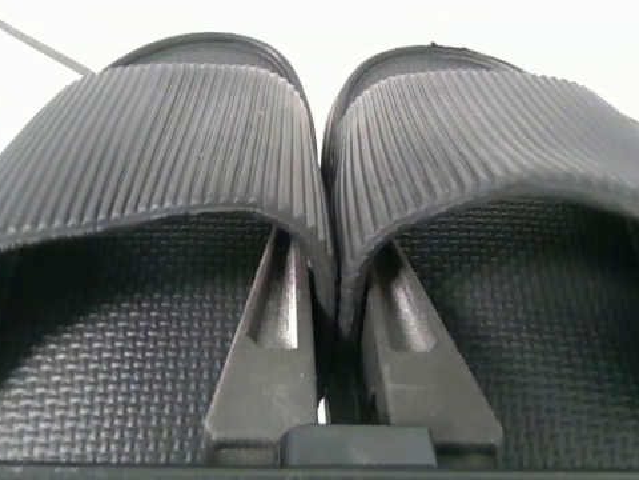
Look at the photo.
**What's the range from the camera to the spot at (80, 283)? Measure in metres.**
about 0.097 m

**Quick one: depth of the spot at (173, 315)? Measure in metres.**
about 0.096 m

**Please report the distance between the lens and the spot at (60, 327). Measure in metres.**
about 0.092 m

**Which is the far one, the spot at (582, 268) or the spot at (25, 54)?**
the spot at (25, 54)

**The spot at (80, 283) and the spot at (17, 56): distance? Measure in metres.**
about 1.920 m

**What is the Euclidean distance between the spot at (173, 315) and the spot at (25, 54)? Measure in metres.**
about 1.930 m

